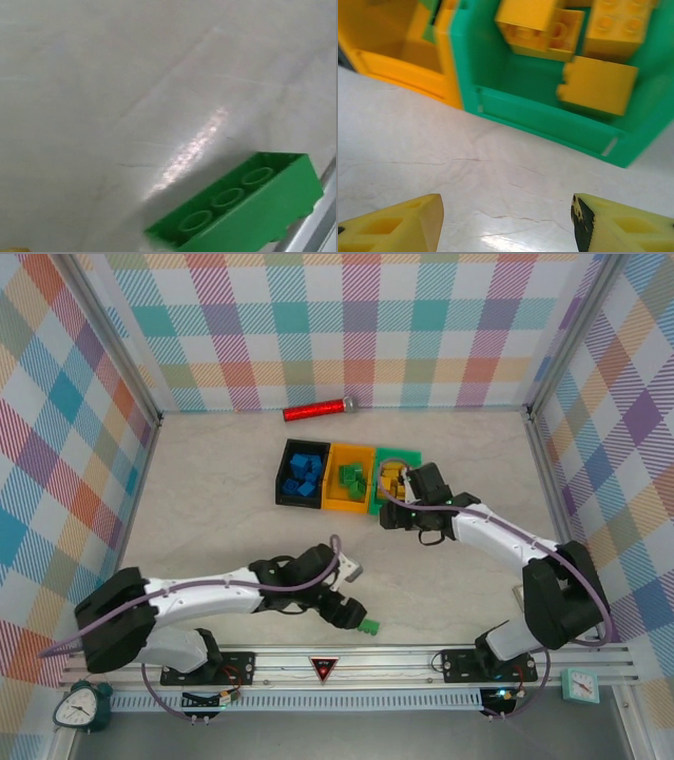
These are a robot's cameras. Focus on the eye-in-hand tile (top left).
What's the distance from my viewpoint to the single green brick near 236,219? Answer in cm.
Roughly 13.7 centimetres from the viewpoint.
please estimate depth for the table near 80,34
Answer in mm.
Somewhere near 145 millimetres.
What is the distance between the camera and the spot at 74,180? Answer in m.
0.142 metres.
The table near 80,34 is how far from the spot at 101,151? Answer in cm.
About 4.4 centimetres.
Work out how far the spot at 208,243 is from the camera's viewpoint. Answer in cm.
12.9 centimetres.
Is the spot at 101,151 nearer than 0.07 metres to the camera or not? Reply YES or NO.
NO
